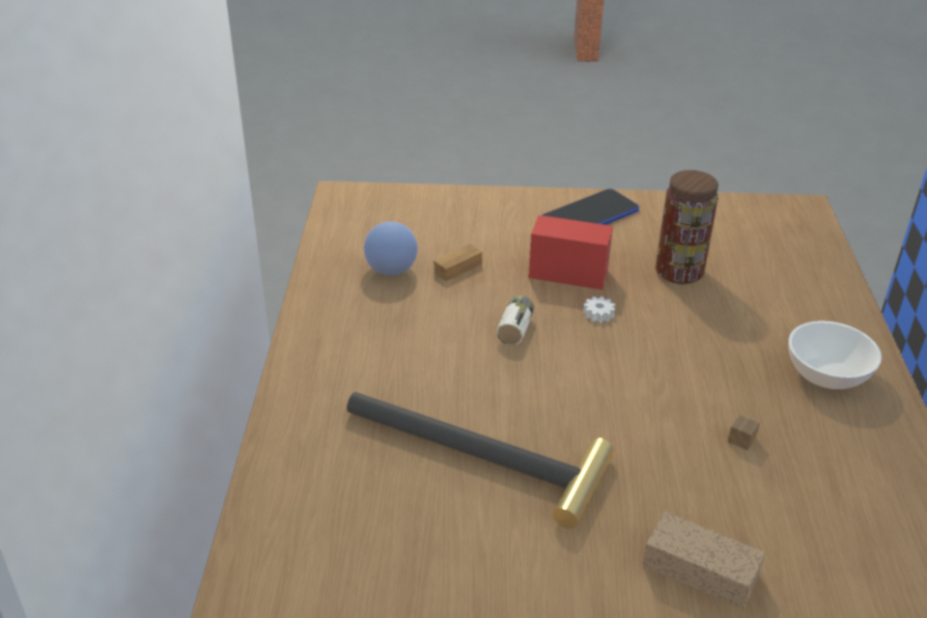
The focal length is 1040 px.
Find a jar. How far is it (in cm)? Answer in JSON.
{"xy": [687, 226], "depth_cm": 132.3}
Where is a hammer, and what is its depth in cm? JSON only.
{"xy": [499, 453], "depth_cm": 109.7}
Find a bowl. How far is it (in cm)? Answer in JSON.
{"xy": [833, 354], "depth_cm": 125.8}
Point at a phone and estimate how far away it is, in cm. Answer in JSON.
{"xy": [597, 209], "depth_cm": 151.8}
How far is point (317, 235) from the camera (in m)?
1.469
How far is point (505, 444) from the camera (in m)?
1.102
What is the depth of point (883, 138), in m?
3.420
